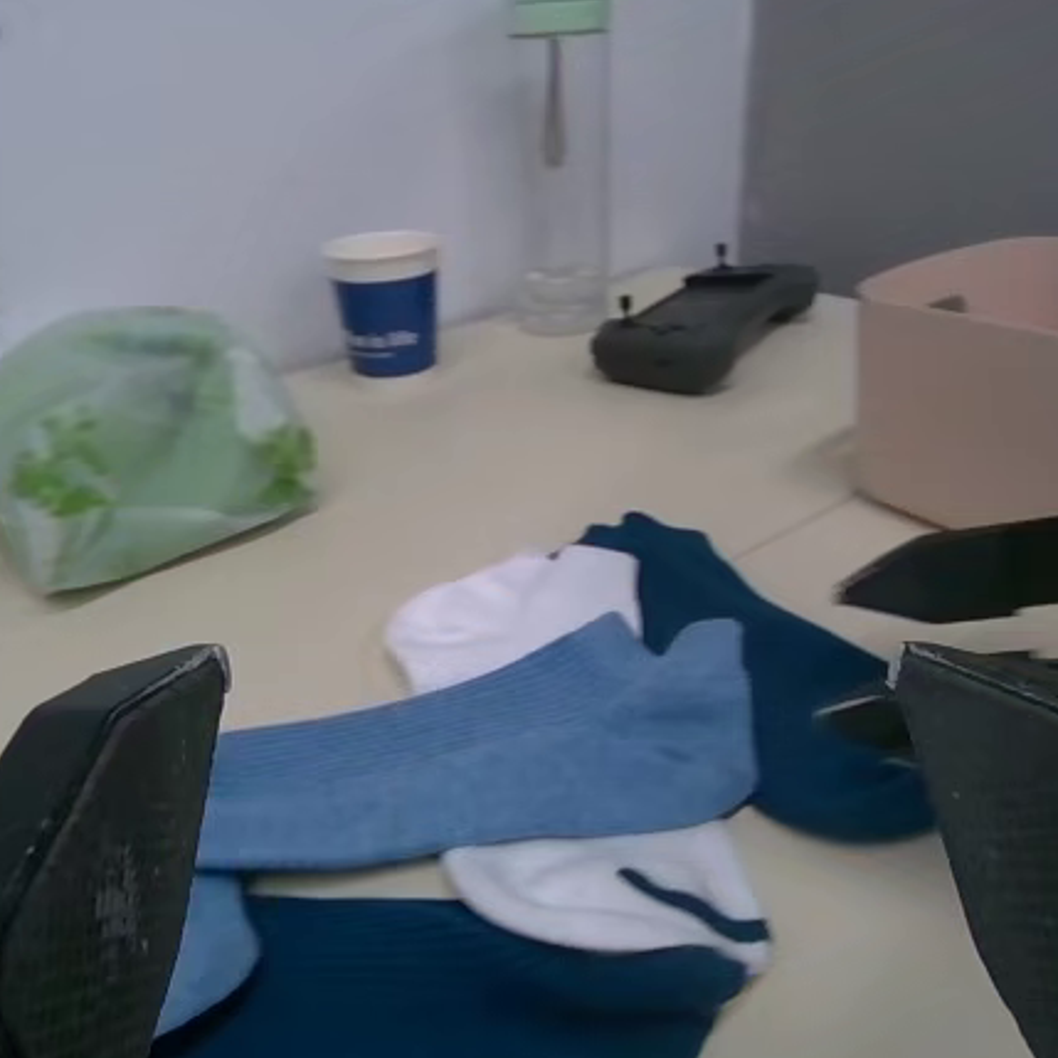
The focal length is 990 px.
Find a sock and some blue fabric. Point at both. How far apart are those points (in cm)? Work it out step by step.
Sock: pixel (403, 1037), depth ≈ 22.9 cm
Blue fabric: pixel (600, 736), depth ≈ 31.7 cm
Gap across the image ≈ 8.1 cm
Depth gap = 31.7 - 22.9 = 8.8 cm
Straight-line distance = √(gap across the image² + depth gap²) = √(8.1² + 8.8²) = 12.0 cm
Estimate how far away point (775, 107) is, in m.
0.880
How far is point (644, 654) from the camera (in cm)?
35.4
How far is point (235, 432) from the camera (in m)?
0.464
